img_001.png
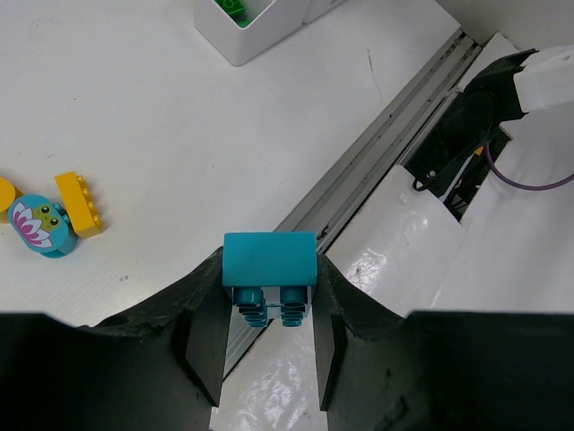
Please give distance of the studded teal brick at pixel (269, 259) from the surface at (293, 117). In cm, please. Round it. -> 40 cm.
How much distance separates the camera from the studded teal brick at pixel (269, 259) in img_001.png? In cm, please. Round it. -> 12 cm.
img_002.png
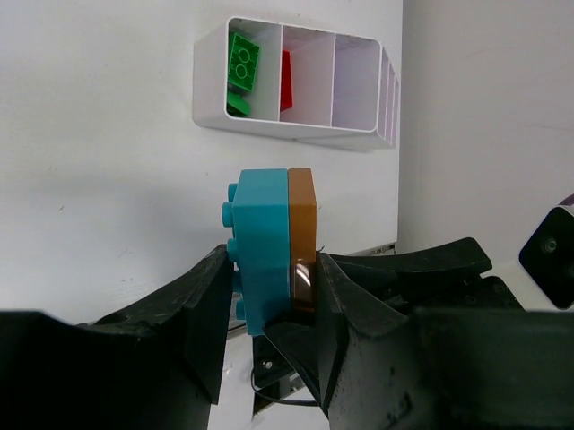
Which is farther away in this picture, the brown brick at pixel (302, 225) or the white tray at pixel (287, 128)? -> The white tray.
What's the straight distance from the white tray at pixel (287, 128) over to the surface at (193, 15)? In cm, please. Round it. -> 15 cm.
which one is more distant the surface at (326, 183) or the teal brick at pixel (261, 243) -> The surface at (326, 183).
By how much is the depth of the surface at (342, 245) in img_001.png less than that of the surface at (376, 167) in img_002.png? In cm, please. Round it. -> 16 cm.
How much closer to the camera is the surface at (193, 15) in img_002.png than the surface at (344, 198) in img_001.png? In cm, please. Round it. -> 12 cm.
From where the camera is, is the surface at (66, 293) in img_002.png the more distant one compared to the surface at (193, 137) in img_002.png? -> No.
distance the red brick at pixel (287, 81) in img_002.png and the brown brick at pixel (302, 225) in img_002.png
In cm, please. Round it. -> 30 cm.
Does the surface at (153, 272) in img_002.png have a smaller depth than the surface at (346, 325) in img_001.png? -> No.
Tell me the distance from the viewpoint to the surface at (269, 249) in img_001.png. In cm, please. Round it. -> 12 cm.
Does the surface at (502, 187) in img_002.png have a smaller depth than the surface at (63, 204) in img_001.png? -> No.
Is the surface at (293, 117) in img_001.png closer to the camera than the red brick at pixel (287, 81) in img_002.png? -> No.
